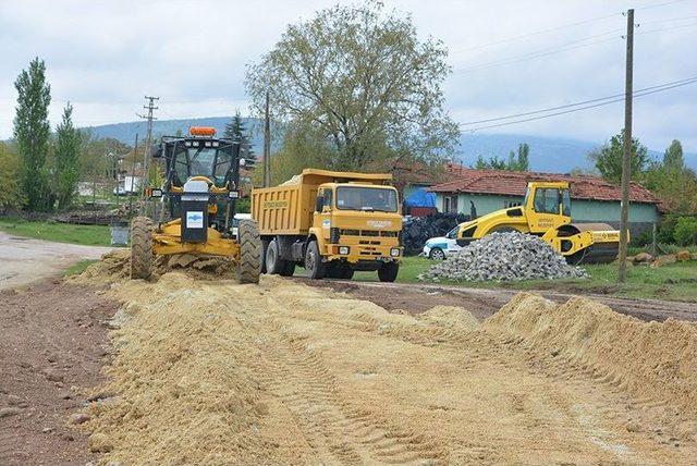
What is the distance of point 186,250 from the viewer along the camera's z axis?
67.0 feet

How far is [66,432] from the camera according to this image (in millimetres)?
7855

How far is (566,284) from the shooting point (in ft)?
84.7

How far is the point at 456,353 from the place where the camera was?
11594 millimetres

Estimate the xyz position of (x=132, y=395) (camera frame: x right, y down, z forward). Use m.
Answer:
(-1.97, 1.48, 9.05)

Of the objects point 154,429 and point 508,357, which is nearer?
point 154,429

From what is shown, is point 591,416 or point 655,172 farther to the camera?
point 655,172

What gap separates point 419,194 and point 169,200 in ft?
156

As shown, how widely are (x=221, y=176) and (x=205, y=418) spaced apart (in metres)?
14.9

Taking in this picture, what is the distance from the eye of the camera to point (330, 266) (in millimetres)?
26219

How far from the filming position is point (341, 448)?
691cm

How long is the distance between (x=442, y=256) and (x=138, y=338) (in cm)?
3098

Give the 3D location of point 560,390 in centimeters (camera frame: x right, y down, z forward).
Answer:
(205, 152, 960)

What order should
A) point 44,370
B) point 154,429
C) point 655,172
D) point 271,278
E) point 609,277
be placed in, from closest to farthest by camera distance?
point 154,429
point 44,370
point 271,278
point 609,277
point 655,172

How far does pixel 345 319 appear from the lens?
14117 millimetres

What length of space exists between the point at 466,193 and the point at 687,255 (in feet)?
78.1

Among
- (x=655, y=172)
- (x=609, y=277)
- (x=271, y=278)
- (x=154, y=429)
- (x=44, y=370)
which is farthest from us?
(x=655, y=172)

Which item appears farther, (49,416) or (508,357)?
(508,357)

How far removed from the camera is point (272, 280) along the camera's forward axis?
22.3 m

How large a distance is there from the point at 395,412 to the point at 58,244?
43257 mm

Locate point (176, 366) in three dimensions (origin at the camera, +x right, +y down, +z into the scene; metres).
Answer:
(-1.71, 1.33, 9.91)

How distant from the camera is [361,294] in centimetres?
2039

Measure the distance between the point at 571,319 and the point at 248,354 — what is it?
4379mm
